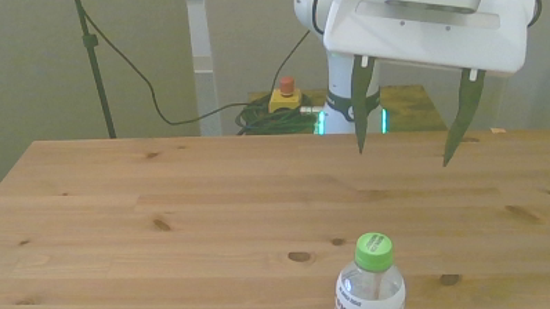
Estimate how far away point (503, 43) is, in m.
0.533
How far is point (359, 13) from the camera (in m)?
0.558
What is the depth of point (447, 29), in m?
0.543
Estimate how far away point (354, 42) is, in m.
0.559
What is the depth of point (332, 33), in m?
0.562
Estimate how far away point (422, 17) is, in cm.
54.9
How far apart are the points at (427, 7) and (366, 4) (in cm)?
6.1
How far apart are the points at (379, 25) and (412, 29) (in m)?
0.033
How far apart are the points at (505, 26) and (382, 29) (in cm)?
11.9
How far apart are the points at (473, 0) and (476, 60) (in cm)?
5.9
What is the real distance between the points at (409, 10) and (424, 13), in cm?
1.5
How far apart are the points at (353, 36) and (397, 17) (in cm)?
4.8
